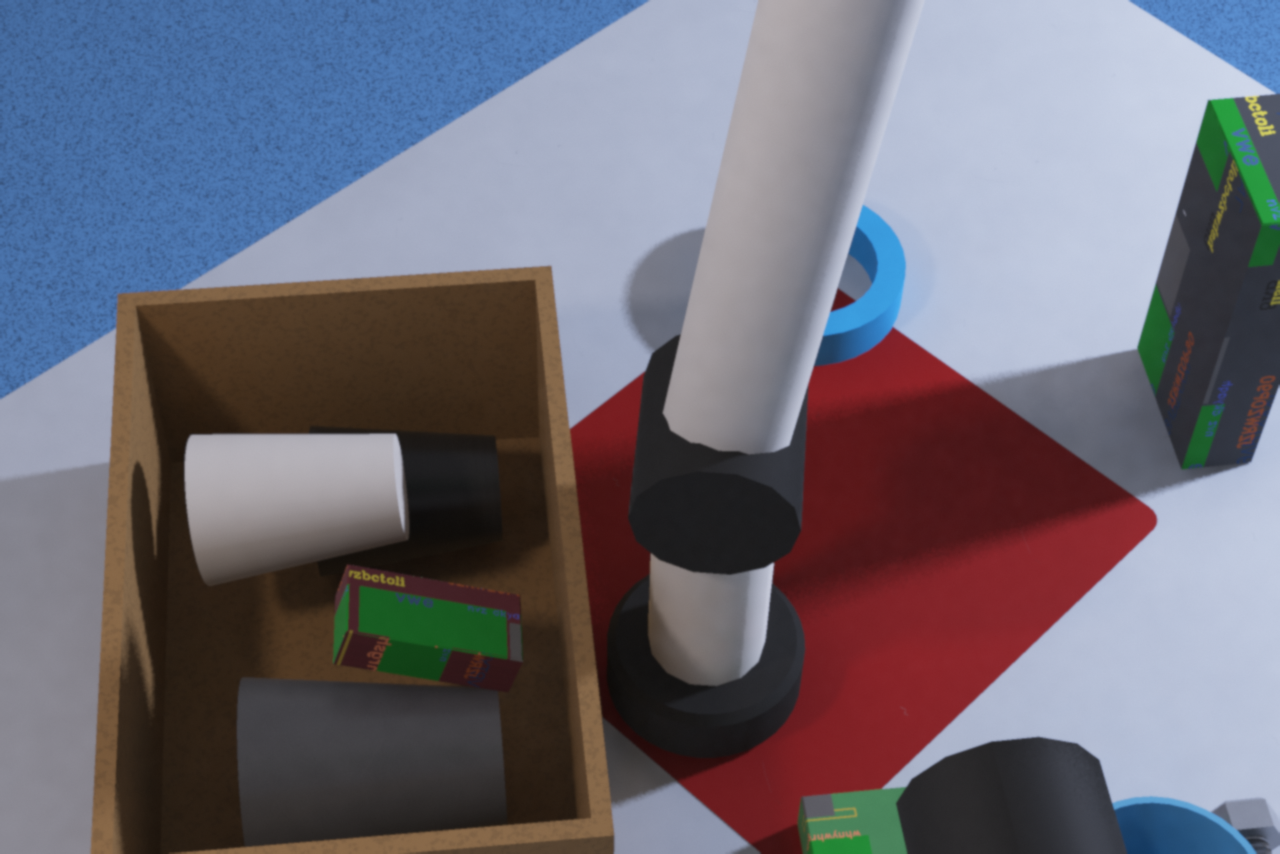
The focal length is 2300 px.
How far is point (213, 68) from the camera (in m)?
2.410
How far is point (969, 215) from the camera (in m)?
1.267
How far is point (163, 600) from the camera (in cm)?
108.0
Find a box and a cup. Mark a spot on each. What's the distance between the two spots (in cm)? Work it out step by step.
Box: at (427, 629), depth ≈ 96.9 cm
Cup: at (291, 499), depth ≈ 99.5 cm
Gap in the image plane ≈ 8.1 cm
Depth gap = 99.5 - 96.9 = 2.6 cm
Distance = sqrt(gap in the image plane^2 + depth gap^2) = sqrt(8.1^2 + 2.6^2) = 8.5 cm
